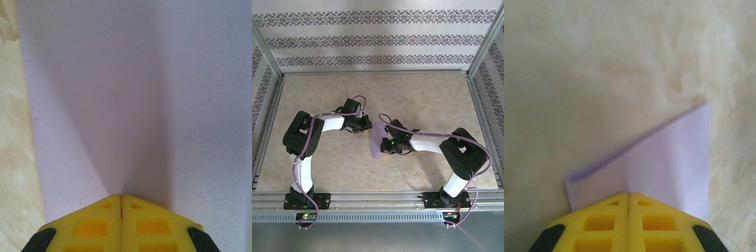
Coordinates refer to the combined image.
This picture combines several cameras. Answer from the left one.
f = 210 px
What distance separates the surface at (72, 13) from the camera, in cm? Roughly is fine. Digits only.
8
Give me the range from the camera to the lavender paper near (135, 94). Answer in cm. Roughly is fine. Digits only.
8
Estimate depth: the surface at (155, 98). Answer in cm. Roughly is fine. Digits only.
8
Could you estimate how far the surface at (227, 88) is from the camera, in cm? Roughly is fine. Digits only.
6
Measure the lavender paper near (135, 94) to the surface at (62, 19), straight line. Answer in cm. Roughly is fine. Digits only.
5
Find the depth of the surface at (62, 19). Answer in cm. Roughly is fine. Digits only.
9
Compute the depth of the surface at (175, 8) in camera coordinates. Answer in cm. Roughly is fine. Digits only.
7
